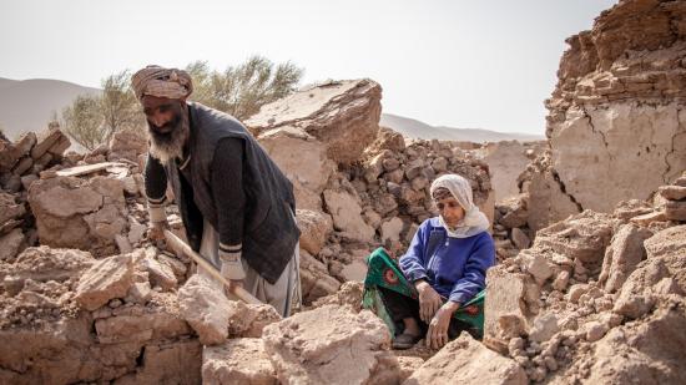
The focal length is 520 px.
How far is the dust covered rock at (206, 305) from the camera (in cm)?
199.7
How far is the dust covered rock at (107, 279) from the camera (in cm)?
204.1
